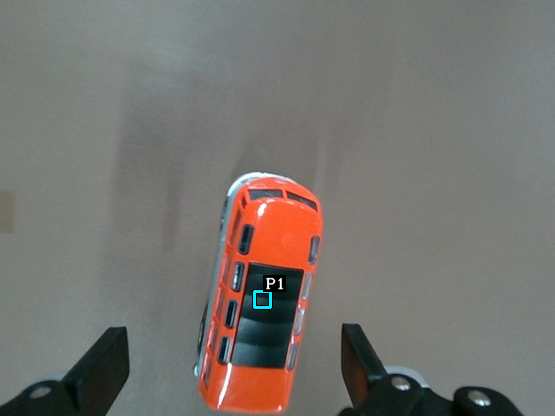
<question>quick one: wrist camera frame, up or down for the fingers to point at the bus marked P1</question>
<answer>up</answer>
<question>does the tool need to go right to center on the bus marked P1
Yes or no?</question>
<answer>yes</answer>
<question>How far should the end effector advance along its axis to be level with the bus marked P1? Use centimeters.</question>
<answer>0.6 centimeters</answer>
